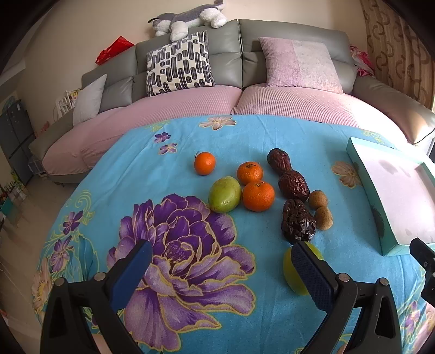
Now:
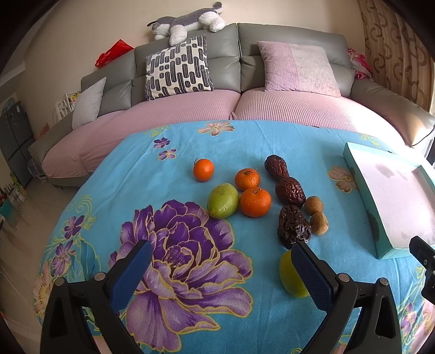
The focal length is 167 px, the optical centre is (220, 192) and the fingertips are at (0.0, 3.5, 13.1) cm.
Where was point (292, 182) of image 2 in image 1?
[295, 175]
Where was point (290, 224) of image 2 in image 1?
[294, 218]
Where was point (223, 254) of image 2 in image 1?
[224, 249]
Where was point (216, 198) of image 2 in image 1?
[218, 191]
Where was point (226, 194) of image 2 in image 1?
[228, 187]
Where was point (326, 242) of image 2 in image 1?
[331, 238]
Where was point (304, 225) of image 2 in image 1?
[309, 219]
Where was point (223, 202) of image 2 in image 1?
[225, 195]
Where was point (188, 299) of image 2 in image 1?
[188, 297]
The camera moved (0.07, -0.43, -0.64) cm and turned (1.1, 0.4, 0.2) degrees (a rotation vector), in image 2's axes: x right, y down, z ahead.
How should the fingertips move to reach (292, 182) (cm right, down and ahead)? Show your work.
In image 1: (295, 175)
Lens distortion: small
Corrected for the turn = (295, 175) rotated by (-1.1, -0.4, -0.2) degrees = (293, 178)
Parallax in y = 178 - 182 = -4 px, too small to triangulate
Depth by eye ≈ 20.4 cm
Right of the camera ≈ 9.4 cm
Down from the camera ≈ -1.3 cm
From the fingertips = (right, down, depth) - fingertips = (9.4, -1.3, 20.4) - (0.0, 3.5, 13.1) = (9.4, -4.8, 7.3) cm
Between the fingers? no
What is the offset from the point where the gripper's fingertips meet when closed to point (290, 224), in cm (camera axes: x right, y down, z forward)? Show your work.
In image 1: (294, 218)
Lens distortion: small
Corrected for the turn = (294, 218) rotated by (-1.1, -0.4, -0.2) degrees = (293, 221)
Parallax in x = 293 - 290 = 3 px, too small to triangulate
Depth by eye ≈ 16.1 cm
Right of the camera ≈ 7.3 cm
Down from the camera ≈ 3.4 cm
From the fingertips = (right, down, depth) - fingertips = (7.3, 3.4, 16.1) - (0.0, 3.5, 13.1) = (7.3, -0.1, 3.0) cm
Between the fingers? no
